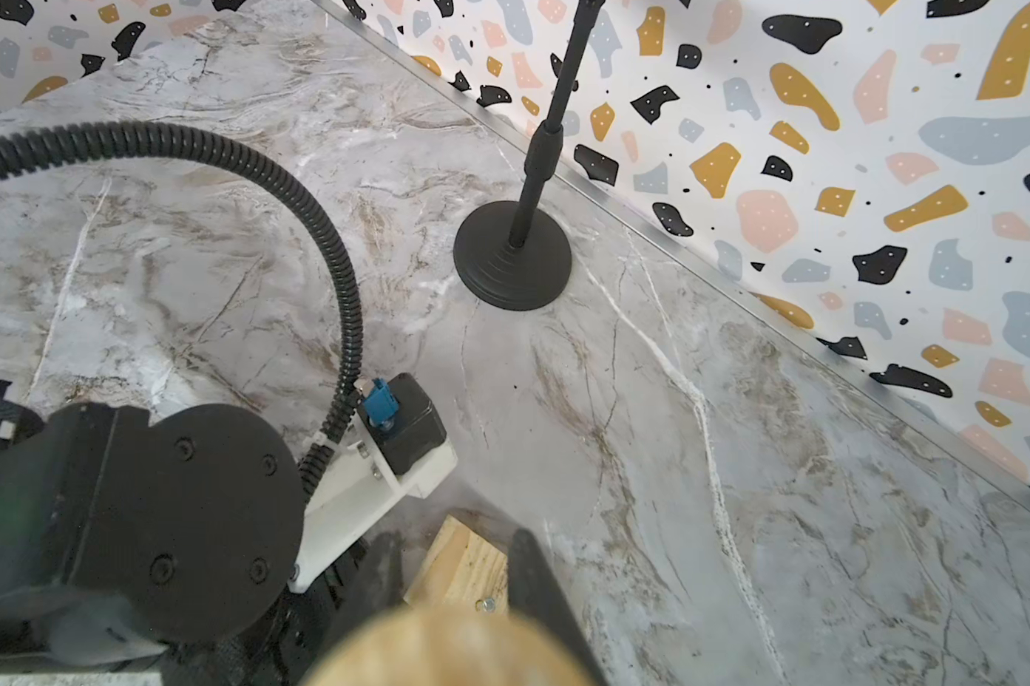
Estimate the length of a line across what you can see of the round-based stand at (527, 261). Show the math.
Real size ≈ 11.2 cm
Endpoints: (456, 236), (569, 276)
Apparent size = √((569 - 456)² + (276 - 236)²) = 120 px
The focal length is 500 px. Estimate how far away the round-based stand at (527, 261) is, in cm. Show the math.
Distance = focal length × real size / apparent size = 500 × 11.2 / 120 = 46.7 cm
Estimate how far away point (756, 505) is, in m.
0.387
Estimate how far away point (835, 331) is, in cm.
48.6
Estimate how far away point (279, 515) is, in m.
0.149
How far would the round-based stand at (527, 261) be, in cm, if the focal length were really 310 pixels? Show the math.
Distance = focal length × real size / apparent size = 310 × 11.2 / 120 = 28.9 cm
